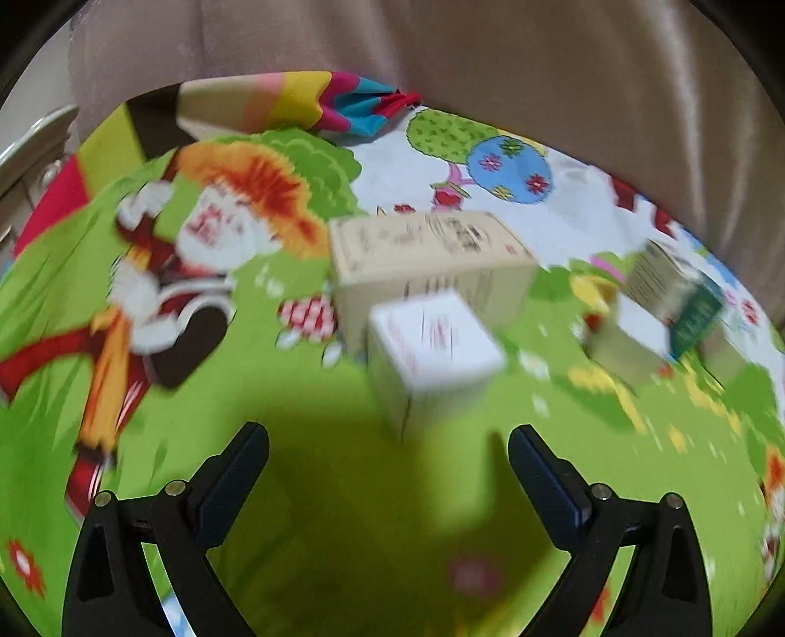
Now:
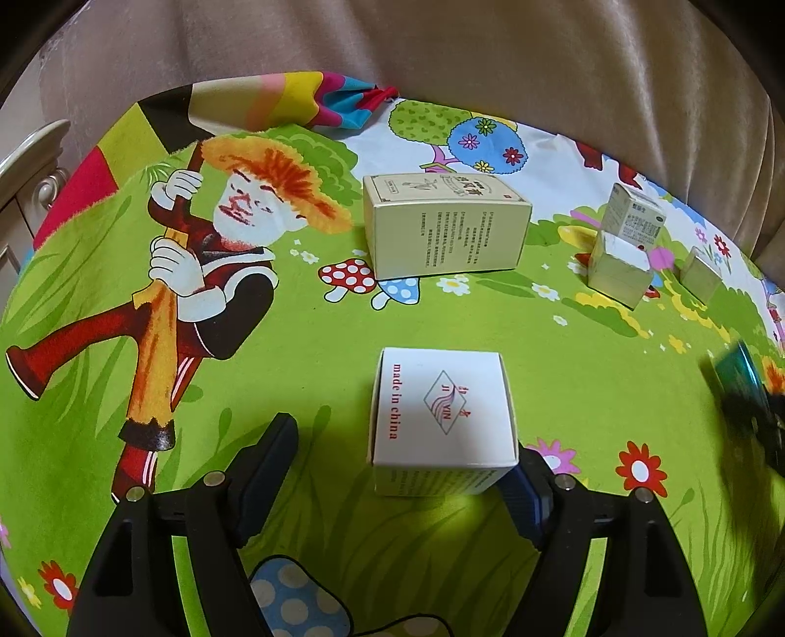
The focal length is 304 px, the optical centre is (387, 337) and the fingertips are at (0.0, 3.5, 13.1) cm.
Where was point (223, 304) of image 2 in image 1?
[174, 335]
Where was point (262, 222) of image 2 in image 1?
[230, 244]
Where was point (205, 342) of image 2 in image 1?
[153, 373]
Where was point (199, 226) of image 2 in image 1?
[163, 245]
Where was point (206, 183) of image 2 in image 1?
[177, 197]
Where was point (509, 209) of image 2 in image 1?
[505, 271]
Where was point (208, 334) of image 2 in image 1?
[158, 364]
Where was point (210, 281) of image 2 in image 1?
[166, 308]
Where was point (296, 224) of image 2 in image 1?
[268, 247]
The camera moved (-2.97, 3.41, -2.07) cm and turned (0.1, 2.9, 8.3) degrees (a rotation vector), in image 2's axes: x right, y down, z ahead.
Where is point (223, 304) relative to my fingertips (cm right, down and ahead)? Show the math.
In image 1: (174, 335)
Lens distortion: too large to triangulate
Estimated depth: about 14.9 cm
Right of the camera: about -9.0 cm
Down from the camera: about -1.9 cm
Offset = (right, down, depth) - fingertips = (-9.0, -1.9, 14.9) - (0.0, 3.5, 13.1) = (-9.0, -5.4, 1.8) cm
Between the fingers? no
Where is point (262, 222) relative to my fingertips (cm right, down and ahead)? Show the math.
In image 1: (230, 244)
Lens distortion: too large to triangulate
Estimated depth: about 18.0 cm
Right of the camera: about -8.3 cm
Down from the camera: about -7.7 cm
Offset = (right, down, depth) - fingertips = (-8.3, -7.7, 18.0) - (0.0, 3.5, 13.1) = (-8.3, -11.2, 4.9) cm
Between the fingers? no
